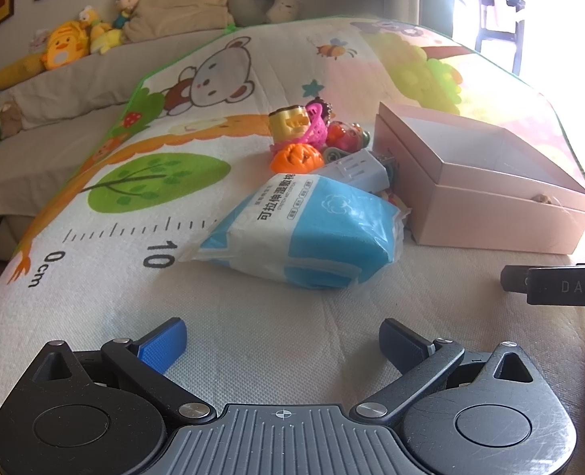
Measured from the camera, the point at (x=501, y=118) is 426 mm away.
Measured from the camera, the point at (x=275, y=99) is 562 mm away.
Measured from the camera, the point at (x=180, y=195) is 265 mm away.
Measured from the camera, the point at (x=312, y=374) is 132 mm away.
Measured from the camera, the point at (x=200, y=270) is 186 mm away.
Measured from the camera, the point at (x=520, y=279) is 150 mm away.
